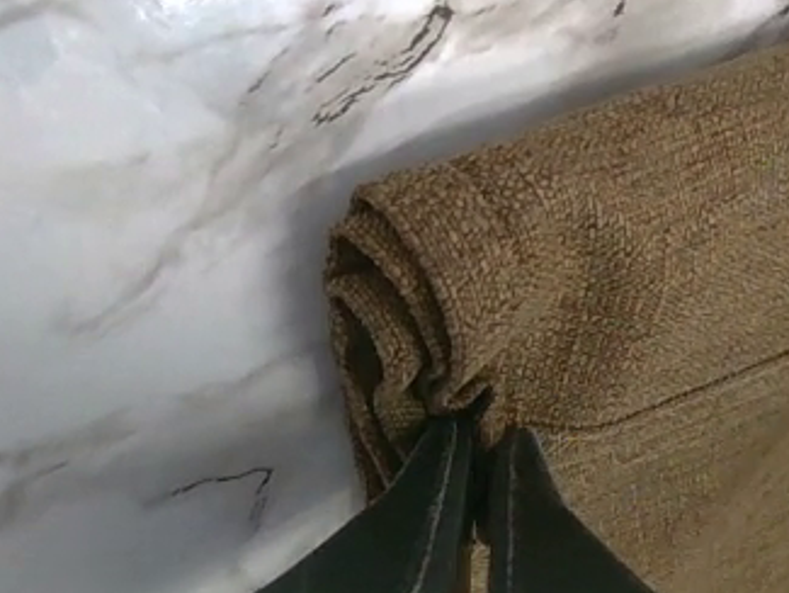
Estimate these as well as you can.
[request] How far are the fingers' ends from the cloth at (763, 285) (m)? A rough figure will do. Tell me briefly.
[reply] The separation between the fingertips and the cloth at (763, 285) measures 0.05 m.
